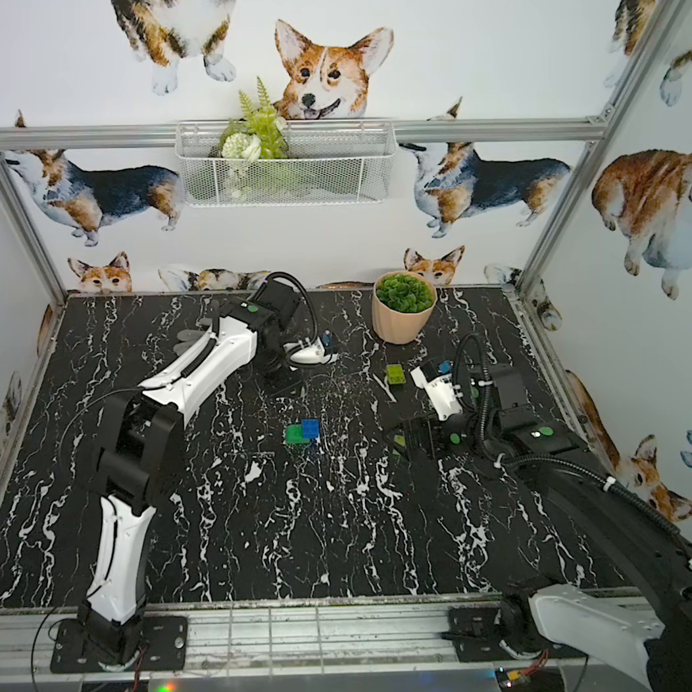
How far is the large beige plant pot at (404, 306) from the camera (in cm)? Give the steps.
Physical span ≈ 13.6 cm
Edge pixels: (372, 306), (435, 306)
Span in the image = 435 − 372 = 63 px
Focal length ≈ 490 px
Depth = focal length × physical span / span in the image = 490 × 13.6 / 63 = 105.8 cm
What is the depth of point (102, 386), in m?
1.07
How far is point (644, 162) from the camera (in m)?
0.89
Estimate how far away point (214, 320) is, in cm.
65.6
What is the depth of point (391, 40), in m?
0.85
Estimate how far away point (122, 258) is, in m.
1.22
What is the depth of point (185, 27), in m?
0.83
